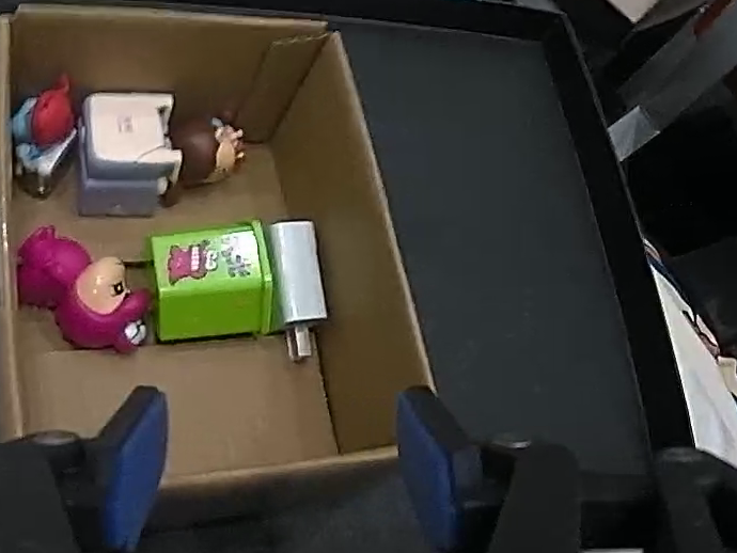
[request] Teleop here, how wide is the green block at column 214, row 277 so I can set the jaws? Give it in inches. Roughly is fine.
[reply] Probably around 2 in.
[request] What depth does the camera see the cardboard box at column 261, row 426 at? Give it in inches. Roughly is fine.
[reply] Depth: 14 in.
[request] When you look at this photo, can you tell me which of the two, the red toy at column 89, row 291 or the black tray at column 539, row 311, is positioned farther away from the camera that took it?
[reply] The black tray is the more distant one.
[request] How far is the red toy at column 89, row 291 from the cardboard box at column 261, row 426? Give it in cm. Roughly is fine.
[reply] Straight line: 10 cm.
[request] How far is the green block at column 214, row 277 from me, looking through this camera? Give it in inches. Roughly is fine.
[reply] It's about 13 in away.
